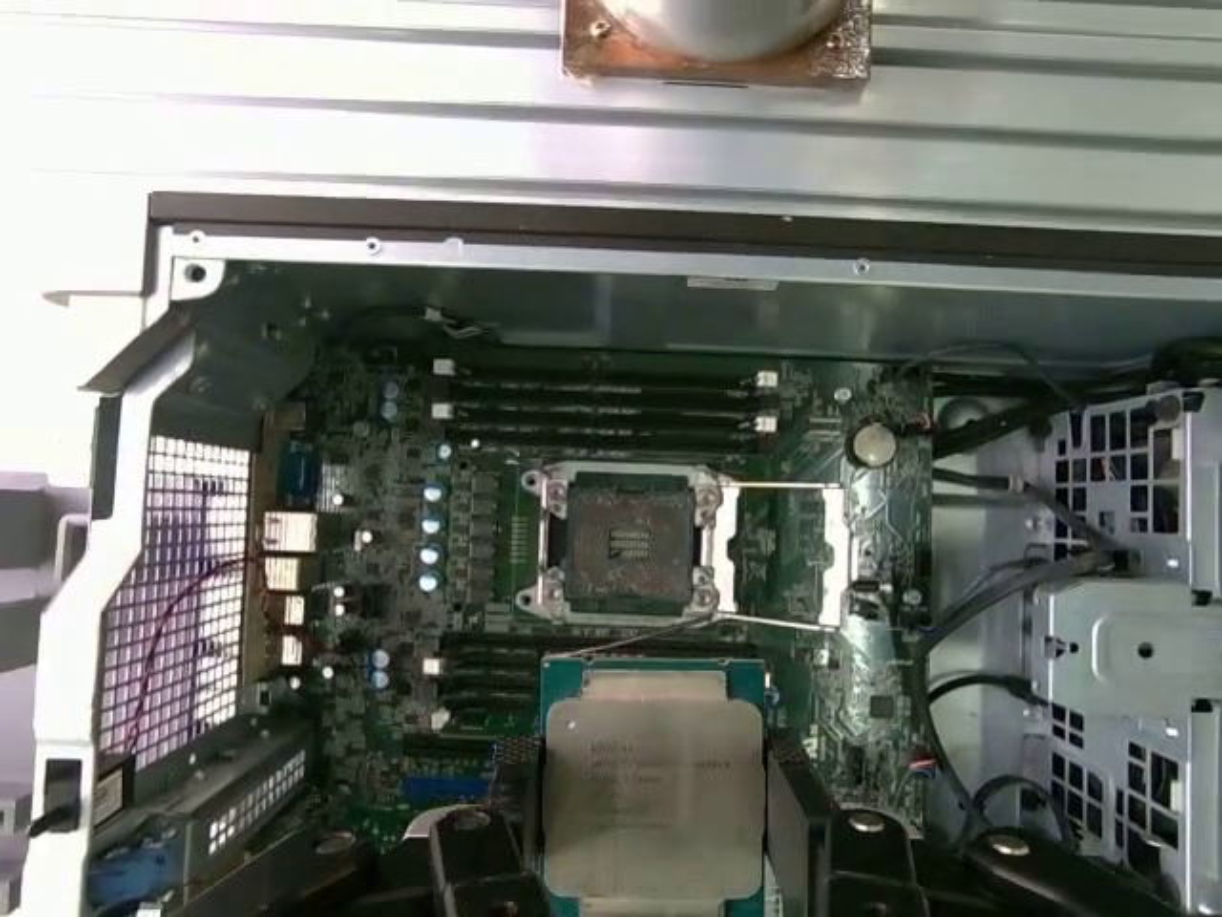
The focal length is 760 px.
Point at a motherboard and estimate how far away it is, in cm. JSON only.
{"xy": [493, 507], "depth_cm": 35.1}
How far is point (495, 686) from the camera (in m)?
0.349
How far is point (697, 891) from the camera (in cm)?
14.6
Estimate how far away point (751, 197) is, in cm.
38.8
